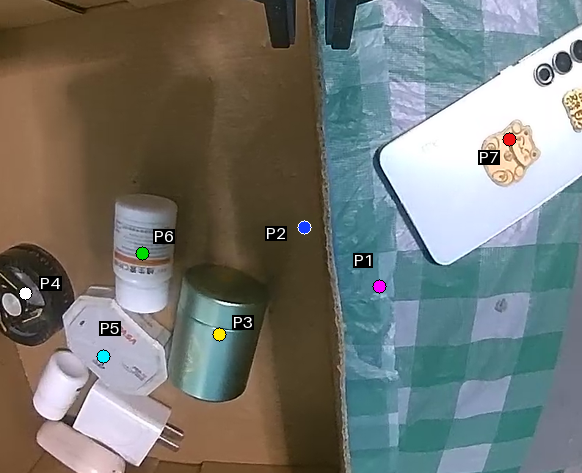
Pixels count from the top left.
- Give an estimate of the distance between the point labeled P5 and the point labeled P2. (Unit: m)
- That's roughly 0.140 m.
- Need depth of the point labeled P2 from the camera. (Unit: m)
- It's roughly 0.237 m from the lens.
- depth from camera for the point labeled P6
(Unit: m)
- Its depth is about 0.213 m.
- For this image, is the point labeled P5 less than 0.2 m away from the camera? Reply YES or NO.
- NO
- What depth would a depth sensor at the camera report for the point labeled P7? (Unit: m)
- Depth: 0.216 m.
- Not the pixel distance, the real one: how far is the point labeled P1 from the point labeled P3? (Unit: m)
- 0.091 m or so.
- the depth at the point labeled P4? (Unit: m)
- Around 0.229 m.
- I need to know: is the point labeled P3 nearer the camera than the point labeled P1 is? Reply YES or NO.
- YES
